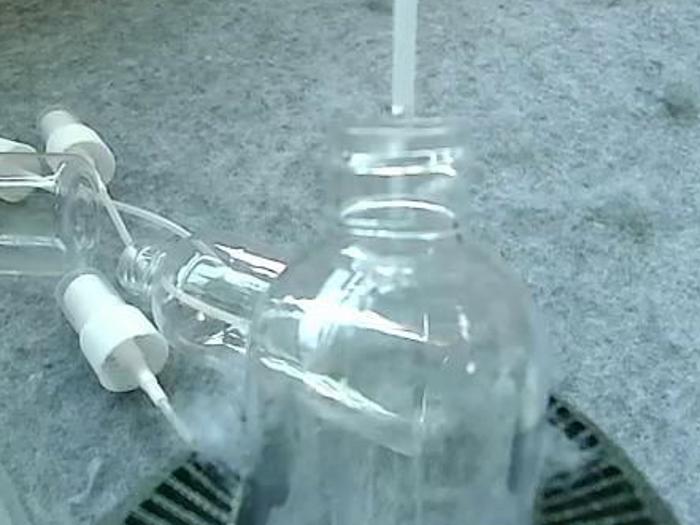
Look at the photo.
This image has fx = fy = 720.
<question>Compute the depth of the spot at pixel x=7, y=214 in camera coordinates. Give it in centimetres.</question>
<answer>26.9</answer>
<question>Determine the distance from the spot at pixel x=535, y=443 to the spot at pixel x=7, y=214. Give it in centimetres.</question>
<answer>22.8</answer>
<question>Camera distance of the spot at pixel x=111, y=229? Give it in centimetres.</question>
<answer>26.5</answer>
